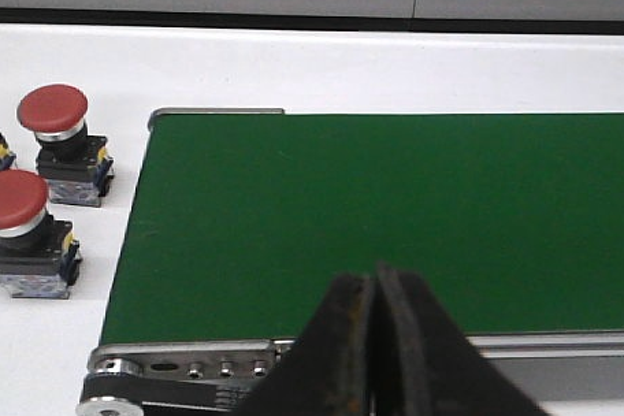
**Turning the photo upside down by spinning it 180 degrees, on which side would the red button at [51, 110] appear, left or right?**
right

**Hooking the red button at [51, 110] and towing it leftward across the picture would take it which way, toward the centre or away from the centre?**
away from the centre

